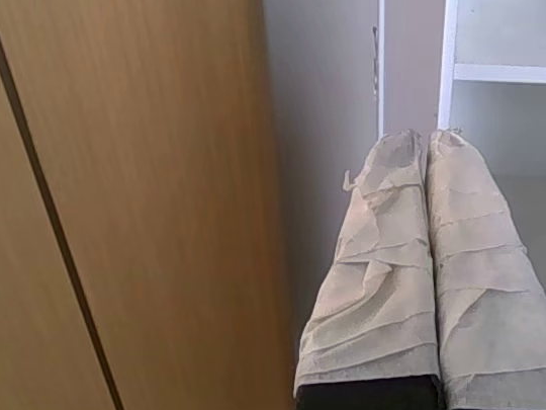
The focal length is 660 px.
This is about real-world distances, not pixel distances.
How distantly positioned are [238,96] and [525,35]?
375mm

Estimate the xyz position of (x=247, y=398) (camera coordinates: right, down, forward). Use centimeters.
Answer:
(-2.1, 16.3, 57.3)

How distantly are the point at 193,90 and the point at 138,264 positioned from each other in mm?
155

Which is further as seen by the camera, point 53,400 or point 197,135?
point 53,400

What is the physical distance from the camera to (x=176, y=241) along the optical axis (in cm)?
47.4

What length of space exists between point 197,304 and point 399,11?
26.3 cm

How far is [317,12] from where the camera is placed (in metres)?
0.469

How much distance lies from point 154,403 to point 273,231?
0.232 m

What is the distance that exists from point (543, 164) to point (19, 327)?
0.936 m

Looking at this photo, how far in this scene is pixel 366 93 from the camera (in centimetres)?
49.9

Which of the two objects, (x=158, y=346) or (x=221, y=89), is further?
(x=158, y=346)

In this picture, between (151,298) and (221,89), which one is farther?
(151,298)

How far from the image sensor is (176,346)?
0.544 meters

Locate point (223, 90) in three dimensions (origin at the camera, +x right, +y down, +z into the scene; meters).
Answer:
(-0.028, -0.067, 0.394)

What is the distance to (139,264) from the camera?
495 mm

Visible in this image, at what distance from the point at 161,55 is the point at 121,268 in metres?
0.178

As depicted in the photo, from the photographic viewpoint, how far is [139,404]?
0.604 m

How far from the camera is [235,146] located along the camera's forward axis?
41.6 centimetres

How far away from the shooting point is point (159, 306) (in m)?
0.518

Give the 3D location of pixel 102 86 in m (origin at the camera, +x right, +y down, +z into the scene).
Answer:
(-0.101, -0.071, 0.411)

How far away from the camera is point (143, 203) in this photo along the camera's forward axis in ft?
1.504
